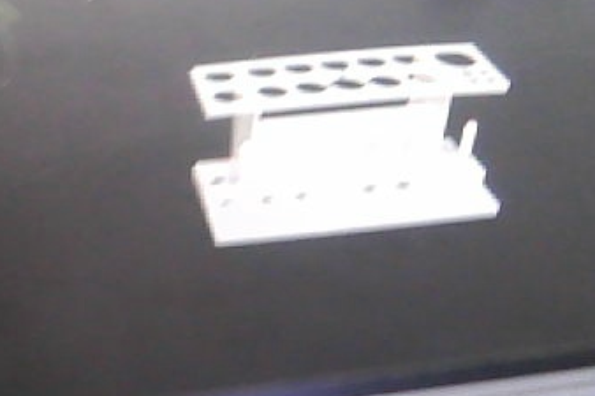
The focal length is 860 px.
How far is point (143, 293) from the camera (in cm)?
58.9
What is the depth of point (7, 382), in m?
0.53
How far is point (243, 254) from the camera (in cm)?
62.1
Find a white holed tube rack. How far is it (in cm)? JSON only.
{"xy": [340, 150], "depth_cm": 63.7}
